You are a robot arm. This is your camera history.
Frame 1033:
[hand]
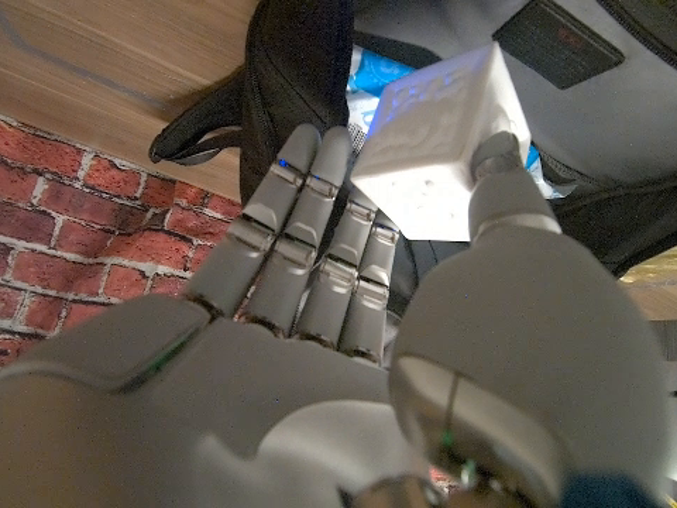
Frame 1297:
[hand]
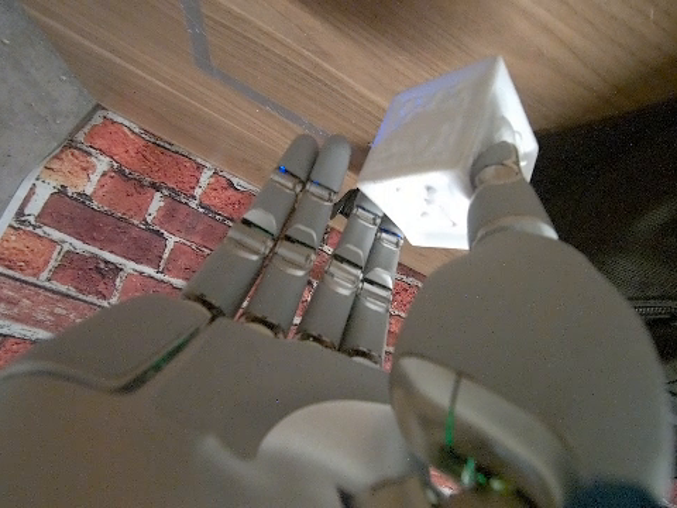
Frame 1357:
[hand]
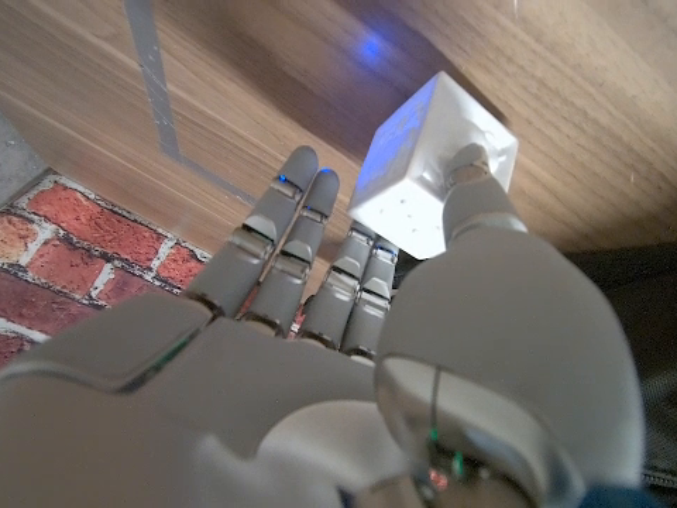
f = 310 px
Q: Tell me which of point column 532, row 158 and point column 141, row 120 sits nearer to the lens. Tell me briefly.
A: Point column 532, row 158, by the look of it.
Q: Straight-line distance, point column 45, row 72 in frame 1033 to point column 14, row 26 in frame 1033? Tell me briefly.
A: It comes to 7.4 cm.
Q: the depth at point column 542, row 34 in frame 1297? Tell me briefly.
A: I'd estimate 18.0 cm.
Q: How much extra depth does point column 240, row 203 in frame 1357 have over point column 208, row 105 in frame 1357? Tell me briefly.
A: Estimated 10.7 cm.
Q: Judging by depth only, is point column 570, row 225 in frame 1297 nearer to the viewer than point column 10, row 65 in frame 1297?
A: yes
